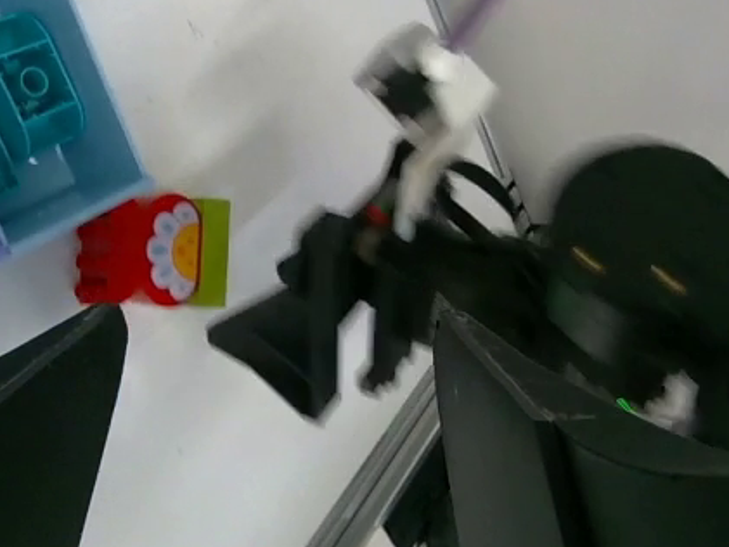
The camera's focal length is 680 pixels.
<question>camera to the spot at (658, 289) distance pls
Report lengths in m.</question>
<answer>The depth is 0.20 metres.</answer>
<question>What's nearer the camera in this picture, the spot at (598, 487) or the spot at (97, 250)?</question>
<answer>The spot at (598, 487), by the look of it.</answer>
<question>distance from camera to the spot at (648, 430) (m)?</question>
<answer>It's 0.09 metres away.</answer>
